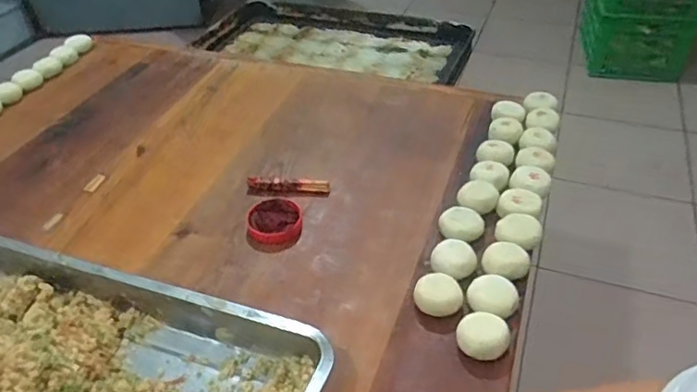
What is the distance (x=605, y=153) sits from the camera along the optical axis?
1725mm

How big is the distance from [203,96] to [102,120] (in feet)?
0.536

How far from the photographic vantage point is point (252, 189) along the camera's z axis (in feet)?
2.495

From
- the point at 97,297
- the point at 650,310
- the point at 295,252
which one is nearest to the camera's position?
the point at 97,297

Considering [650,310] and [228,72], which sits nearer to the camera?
[228,72]

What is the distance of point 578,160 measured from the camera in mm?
1729

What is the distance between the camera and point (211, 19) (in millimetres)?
2499

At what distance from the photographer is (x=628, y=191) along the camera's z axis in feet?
5.401

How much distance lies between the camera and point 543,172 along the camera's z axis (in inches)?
28.94

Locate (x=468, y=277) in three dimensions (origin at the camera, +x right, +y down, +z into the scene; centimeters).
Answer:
(13.1, 8.9, 62.7)

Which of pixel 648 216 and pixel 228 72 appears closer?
pixel 228 72

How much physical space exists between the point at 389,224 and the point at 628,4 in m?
1.440

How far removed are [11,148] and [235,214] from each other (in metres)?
0.407

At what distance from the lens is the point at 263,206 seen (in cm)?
72.0

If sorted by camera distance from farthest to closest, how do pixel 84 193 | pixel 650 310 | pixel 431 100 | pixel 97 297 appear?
pixel 650 310, pixel 431 100, pixel 84 193, pixel 97 297

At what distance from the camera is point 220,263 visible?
67.2 cm

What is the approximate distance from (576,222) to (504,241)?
103.6 cm

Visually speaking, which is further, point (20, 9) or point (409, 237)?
point (20, 9)

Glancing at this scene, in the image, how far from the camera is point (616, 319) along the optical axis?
1.394 m

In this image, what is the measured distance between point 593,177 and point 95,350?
1.488m

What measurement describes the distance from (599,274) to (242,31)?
41.87 inches

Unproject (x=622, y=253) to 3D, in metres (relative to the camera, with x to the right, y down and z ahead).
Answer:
(0.692, 0.146, 1.450)

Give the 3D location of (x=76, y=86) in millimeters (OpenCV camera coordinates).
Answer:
(-480, -193, 1005)
